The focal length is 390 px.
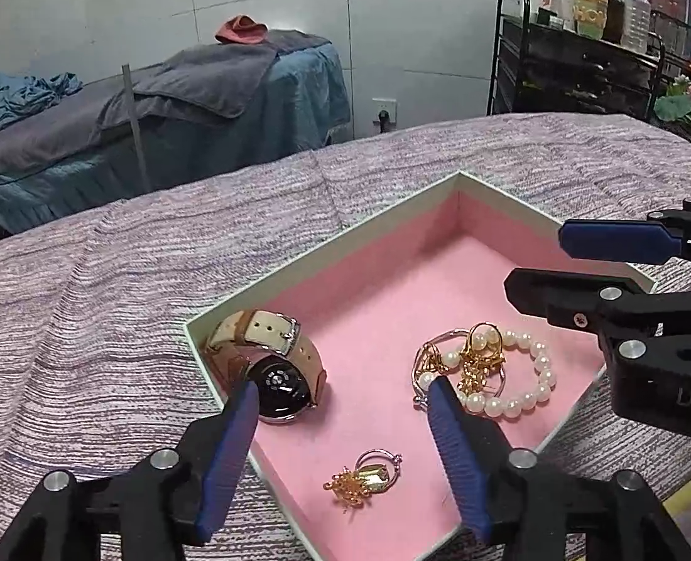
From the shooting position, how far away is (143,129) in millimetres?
673

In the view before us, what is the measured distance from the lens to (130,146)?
72.6 cm

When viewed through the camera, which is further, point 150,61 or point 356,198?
point 150,61

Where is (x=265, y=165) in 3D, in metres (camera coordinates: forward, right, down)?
(0.403, -0.087, -0.125)

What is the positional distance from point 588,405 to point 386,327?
0.124 metres

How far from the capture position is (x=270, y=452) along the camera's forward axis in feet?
0.574

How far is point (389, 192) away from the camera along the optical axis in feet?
1.054

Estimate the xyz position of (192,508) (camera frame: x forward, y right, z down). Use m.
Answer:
(0.063, -0.030, 0.046)

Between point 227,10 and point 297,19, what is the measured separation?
0.918 ft

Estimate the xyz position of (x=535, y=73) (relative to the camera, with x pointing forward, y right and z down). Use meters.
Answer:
(0.679, 0.414, -0.452)

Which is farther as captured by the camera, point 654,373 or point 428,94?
point 428,94

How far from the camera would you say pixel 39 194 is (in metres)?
0.857

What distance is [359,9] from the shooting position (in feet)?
3.476

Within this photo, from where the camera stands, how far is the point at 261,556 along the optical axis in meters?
0.134

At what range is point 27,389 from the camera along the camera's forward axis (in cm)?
18.5

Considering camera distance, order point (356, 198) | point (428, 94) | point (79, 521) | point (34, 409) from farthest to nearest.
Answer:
point (428, 94) → point (356, 198) → point (34, 409) → point (79, 521)

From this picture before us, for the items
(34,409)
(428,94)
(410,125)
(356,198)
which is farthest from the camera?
(410,125)

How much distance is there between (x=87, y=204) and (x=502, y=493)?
1105 mm

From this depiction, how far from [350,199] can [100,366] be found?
23.1cm

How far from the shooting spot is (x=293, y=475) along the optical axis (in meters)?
0.165

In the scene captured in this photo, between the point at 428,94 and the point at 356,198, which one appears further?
the point at 428,94

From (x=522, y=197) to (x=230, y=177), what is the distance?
294mm

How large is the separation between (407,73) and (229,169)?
0.772 metres
